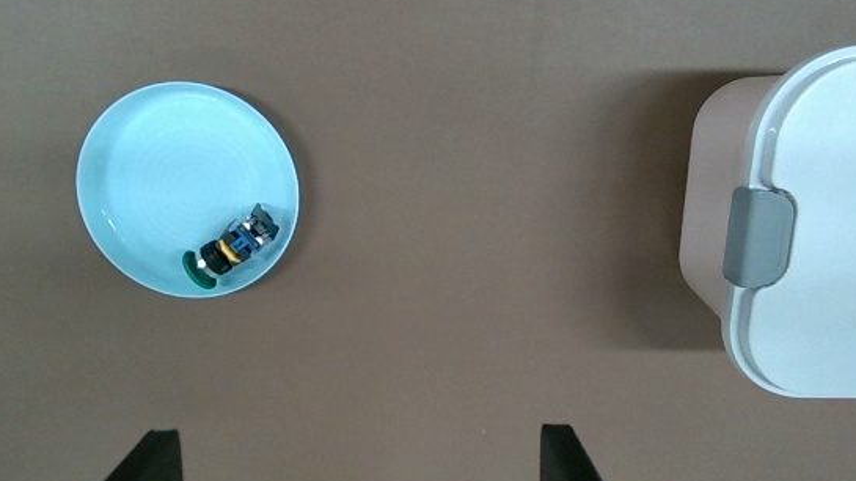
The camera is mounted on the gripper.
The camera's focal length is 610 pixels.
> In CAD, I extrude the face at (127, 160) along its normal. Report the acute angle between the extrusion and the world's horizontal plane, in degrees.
86 degrees
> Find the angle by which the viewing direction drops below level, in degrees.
72 degrees
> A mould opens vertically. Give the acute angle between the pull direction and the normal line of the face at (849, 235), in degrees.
1 degree
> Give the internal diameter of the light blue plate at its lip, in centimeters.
17.6 centimetres
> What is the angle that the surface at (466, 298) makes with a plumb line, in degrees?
90 degrees
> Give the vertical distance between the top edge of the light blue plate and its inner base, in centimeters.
1.7 centimetres
